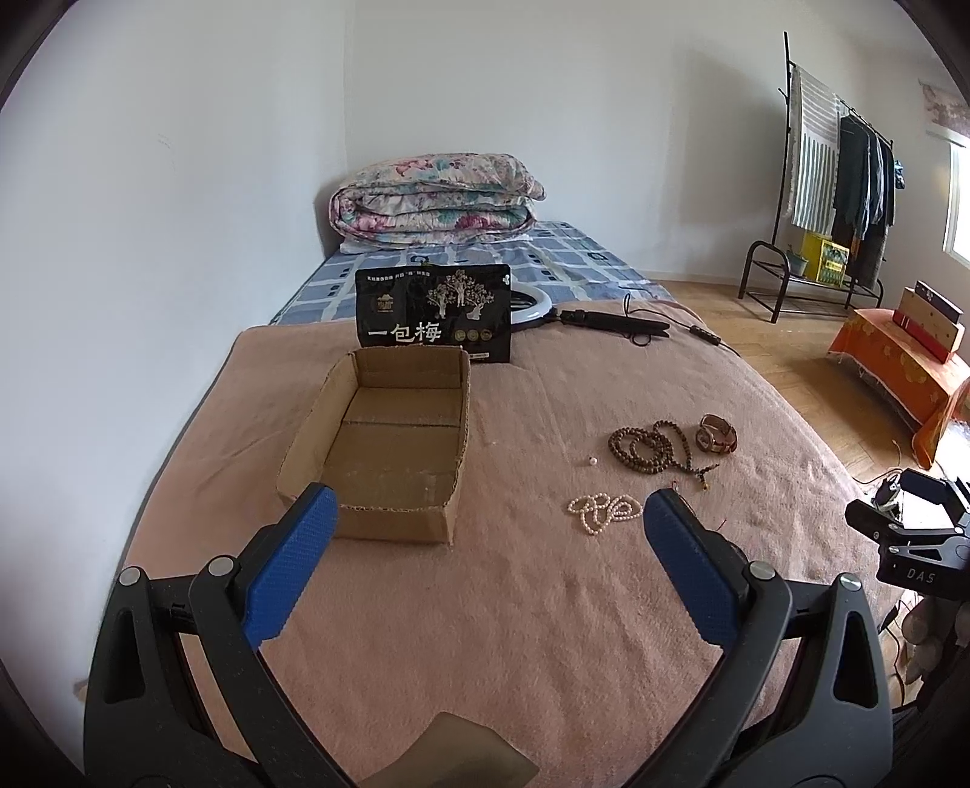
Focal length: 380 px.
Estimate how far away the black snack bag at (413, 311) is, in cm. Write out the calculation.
True span ≈ 23.7 cm
Edges: (355, 311), (511, 313)
Span in the image = √((511 − 355)² + (313 − 311)²) = 156 px
Distance from the camera = focal length × true span / span in the image = 380 × 23.7 / 156 = 57.7 cm
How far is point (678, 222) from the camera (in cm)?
175.9
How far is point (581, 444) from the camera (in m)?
0.434
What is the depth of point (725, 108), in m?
1.346
